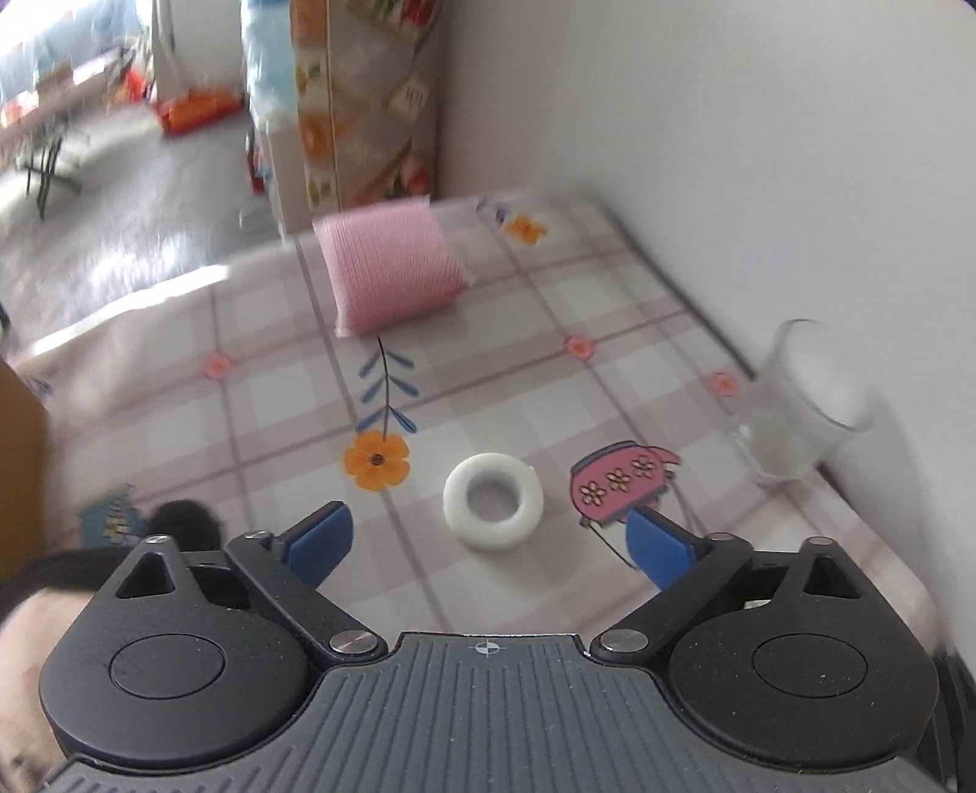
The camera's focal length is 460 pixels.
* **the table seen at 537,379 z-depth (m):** 0.27
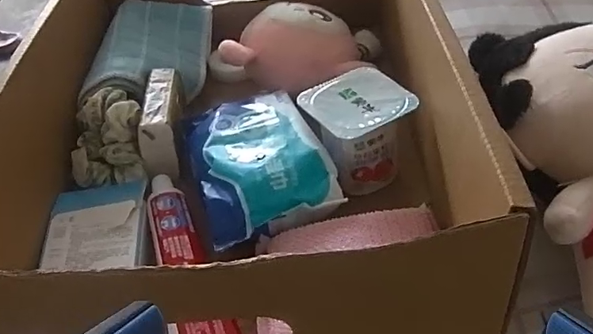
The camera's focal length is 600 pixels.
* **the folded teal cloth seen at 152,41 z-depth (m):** 0.47
